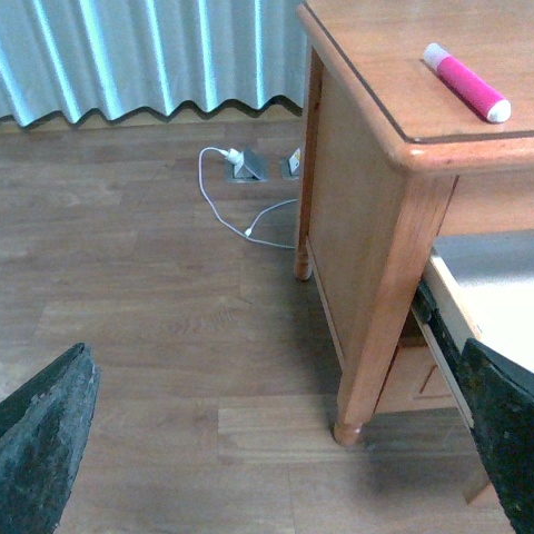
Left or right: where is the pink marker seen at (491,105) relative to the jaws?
right
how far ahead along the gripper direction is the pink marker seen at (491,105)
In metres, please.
0.245
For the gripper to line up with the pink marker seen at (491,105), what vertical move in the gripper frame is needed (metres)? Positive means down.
-0.015
